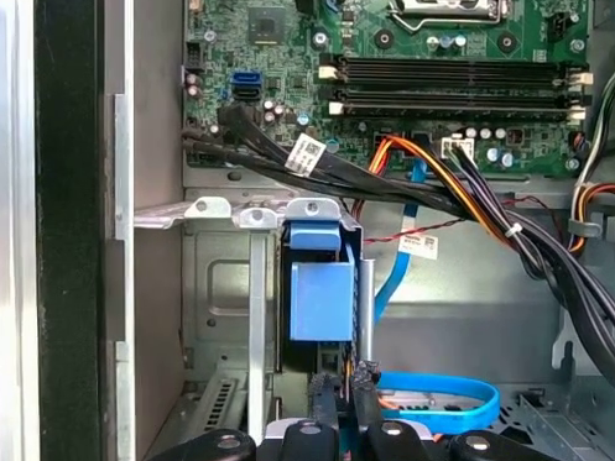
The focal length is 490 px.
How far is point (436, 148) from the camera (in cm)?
28.2
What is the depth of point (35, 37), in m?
0.140
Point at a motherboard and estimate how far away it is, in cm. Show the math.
Pixel: (423, 21)
Edge pixels: (186, 36), (586, 39)
Apparent span = √((586 - 186)² + (39 - 36)²) = 400 px
Real span ≈ 24.3 cm
Depth = focal length · real span / apparent span = 490 · 24.3 / 400 = 29.8 cm
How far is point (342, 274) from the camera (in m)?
0.162
